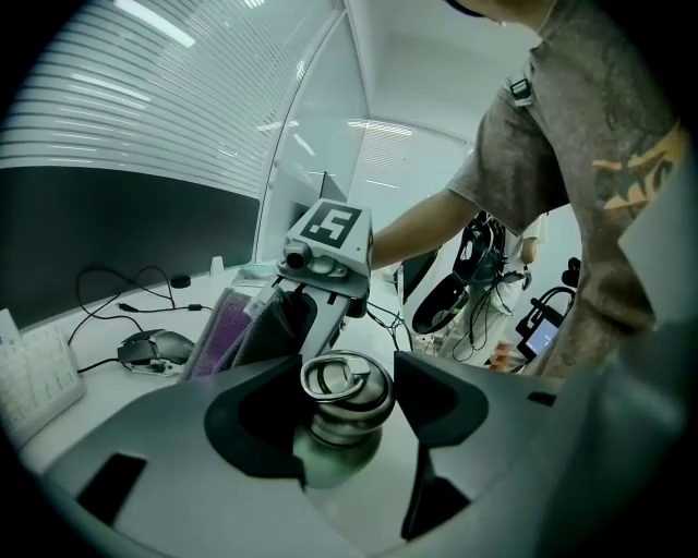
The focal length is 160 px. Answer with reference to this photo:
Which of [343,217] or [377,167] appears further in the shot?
[377,167]

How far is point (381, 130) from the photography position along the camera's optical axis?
1.566 meters

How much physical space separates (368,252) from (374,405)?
0.126m

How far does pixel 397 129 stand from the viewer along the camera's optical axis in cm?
153.1

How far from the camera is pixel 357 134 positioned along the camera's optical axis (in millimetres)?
1425

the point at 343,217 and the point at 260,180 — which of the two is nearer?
the point at 343,217

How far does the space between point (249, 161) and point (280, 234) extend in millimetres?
386

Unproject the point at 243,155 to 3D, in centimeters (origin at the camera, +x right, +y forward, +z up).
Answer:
(-34.6, 41.9, 40.4)

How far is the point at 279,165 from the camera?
595 mm

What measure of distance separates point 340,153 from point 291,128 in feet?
2.602

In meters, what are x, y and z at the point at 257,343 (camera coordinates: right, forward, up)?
(-0.055, 0.089, -0.041)

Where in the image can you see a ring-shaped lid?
(345,385)

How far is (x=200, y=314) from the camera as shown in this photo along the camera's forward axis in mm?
259

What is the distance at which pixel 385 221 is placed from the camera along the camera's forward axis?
1.785 meters

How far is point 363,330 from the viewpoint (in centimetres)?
38.5

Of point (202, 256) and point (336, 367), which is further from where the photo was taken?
point (202, 256)

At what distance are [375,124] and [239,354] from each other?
7.965 feet

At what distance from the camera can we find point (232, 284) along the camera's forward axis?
414 millimetres
